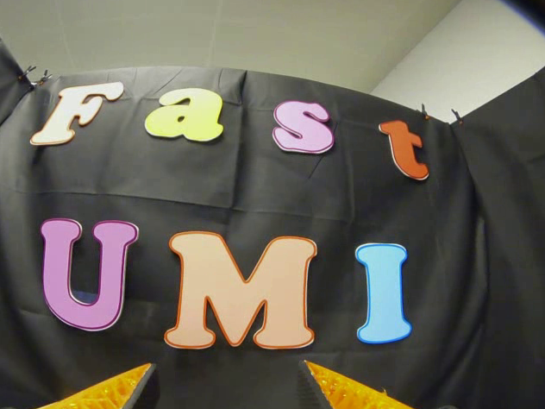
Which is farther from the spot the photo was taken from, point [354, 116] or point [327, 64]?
Comparing point [327, 64] and point [354, 116], the more distant object is point [327, 64].
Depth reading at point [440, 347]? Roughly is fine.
Point [440, 347] has a depth from the camera of 610mm.
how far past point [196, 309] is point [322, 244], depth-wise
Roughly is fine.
The extra depth of point [322, 244] over point [196, 309] is 141mm.
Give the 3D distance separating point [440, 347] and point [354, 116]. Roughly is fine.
A straight line from point [440, 347] to point [354, 116] would be 961mm long.
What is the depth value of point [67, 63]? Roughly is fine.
From where the picture was taken, point [67, 63] is about 1923mm away.
